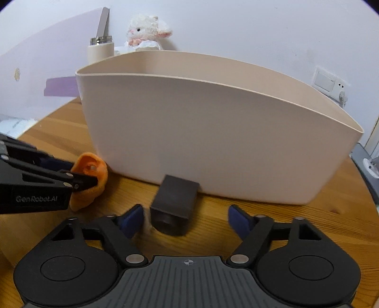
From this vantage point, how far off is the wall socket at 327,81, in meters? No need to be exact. 0.42
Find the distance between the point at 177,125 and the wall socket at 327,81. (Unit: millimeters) 641
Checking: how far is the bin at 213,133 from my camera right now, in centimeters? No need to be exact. 12
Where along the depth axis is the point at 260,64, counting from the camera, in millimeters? 481
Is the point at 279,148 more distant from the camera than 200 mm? No
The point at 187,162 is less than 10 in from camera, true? Yes
